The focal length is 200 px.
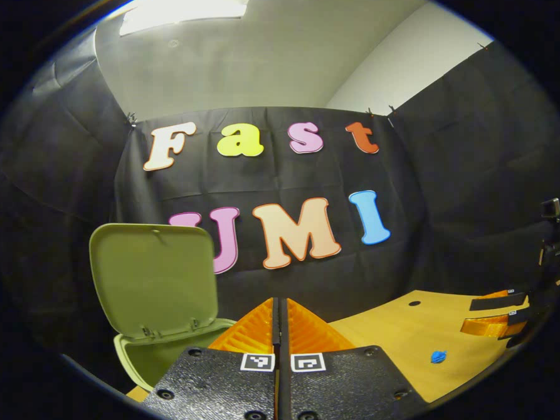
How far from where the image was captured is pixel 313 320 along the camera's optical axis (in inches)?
4.26

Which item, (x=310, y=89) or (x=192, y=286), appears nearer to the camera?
(x=192, y=286)

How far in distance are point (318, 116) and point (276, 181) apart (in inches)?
23.80

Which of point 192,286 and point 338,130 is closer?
point 192,286

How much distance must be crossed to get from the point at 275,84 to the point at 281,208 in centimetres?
182.9

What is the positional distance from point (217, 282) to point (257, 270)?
0.546 feet

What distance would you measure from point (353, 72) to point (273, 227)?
6.724ft

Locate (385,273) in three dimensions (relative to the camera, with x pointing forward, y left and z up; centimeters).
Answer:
(80.3, -49.6, -34.0)

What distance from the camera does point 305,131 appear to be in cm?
102.3

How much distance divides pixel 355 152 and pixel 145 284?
44.08 inches

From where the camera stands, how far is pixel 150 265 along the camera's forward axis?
0.227m

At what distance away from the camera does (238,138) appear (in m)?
0.943

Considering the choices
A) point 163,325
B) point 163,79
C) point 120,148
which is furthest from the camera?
point 163,79

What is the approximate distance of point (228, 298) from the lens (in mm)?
688

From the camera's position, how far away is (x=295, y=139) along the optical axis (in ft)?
3.255

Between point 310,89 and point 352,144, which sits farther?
point 310,89

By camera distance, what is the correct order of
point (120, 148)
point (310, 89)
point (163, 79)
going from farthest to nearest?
point (310, 89), point (163, 79), point (120, 148)

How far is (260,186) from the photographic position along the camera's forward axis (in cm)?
86.2

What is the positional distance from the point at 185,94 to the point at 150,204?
1.801 meters

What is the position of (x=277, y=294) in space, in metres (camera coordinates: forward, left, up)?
(0.722, 0.011, -0.378)

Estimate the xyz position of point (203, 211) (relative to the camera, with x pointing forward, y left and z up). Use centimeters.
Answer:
(77.9, 31.6, -0.8)

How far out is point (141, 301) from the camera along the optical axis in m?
0.200

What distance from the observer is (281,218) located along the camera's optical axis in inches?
32.42
